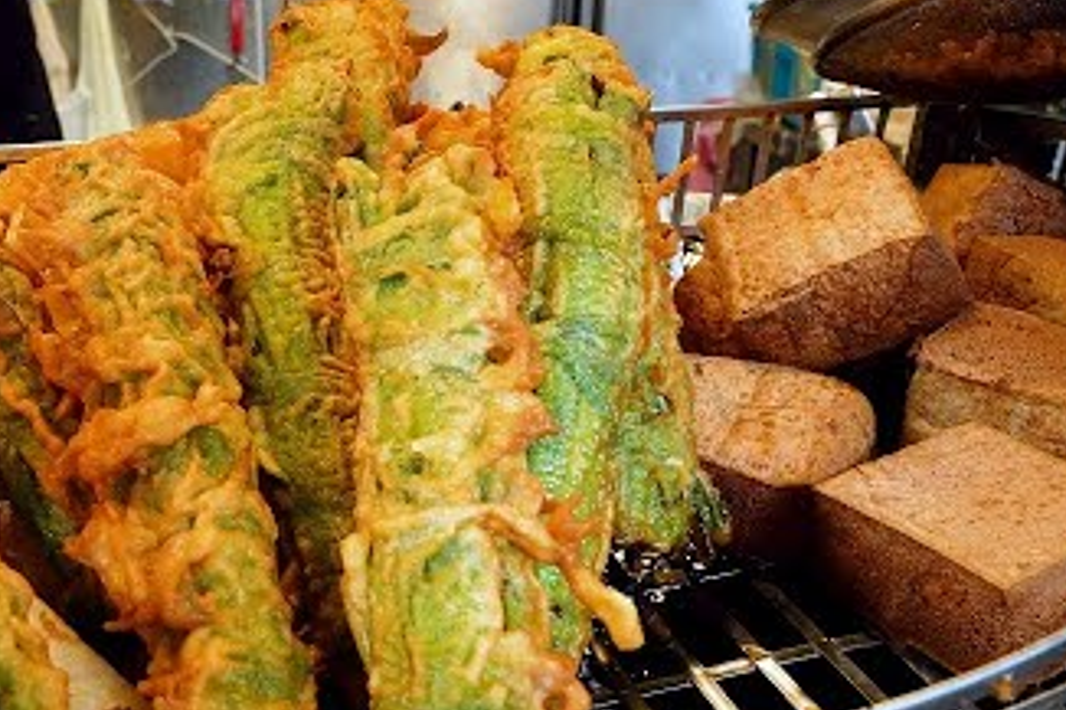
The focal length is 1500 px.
- How far away does the fried battered vegetable at 295,253 sit from the point where this was shot in cm? Number only.
= 36.7
- What's the z-distance of the spot at pixel 60,548 from the camera in cm? Number only.
= 35.7
- depth from camera for the spot at pixel 188,364
[cm] Number only.
= 34.1
